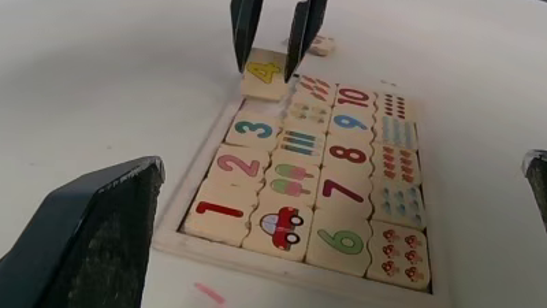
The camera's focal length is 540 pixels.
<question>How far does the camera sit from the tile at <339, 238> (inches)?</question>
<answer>9.7 in</answer>
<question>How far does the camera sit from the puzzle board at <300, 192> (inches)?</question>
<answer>10.6 in</answer>
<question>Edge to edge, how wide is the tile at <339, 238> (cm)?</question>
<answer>2.6 cm</answer>
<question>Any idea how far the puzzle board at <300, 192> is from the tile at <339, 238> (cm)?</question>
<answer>3.5 cm</answer>
